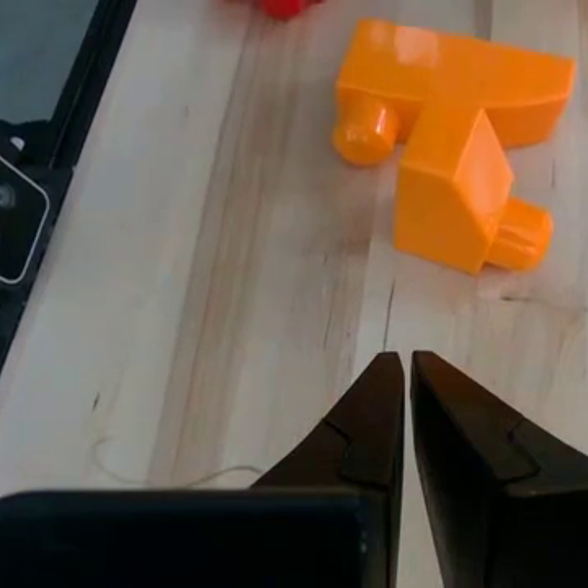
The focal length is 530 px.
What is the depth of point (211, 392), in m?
0.21
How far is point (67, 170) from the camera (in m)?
0.24
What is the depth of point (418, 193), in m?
0.18
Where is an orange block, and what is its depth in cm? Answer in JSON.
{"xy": [463, 226], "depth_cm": 18.9}
